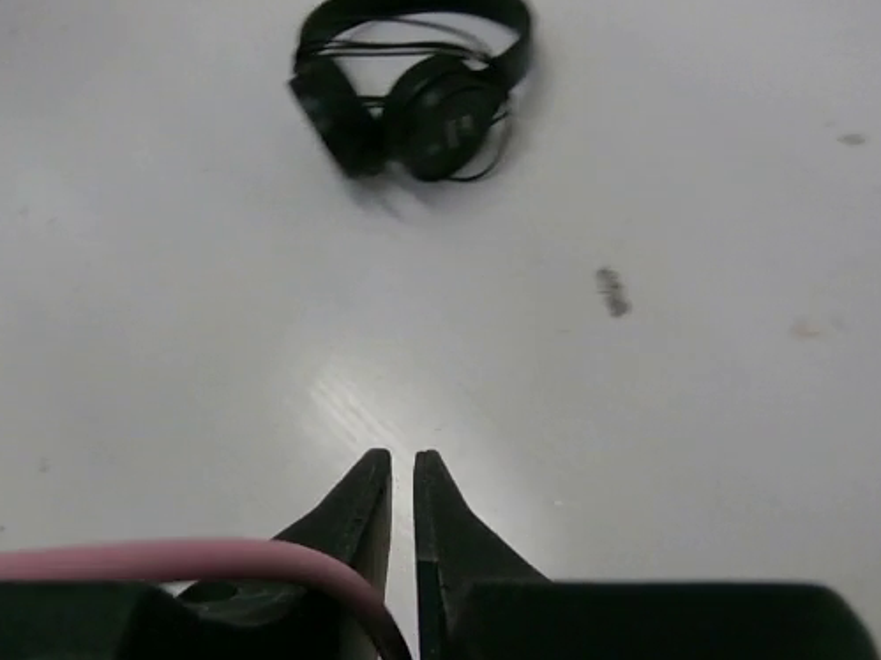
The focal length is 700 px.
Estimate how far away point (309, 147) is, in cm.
45.4
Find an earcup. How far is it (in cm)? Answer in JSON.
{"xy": [348, 129], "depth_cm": 39.4}
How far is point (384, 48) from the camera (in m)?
0.470
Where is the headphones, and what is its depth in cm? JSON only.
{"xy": [442, 108], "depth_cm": 37.5}
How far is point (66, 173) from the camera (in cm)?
48.0
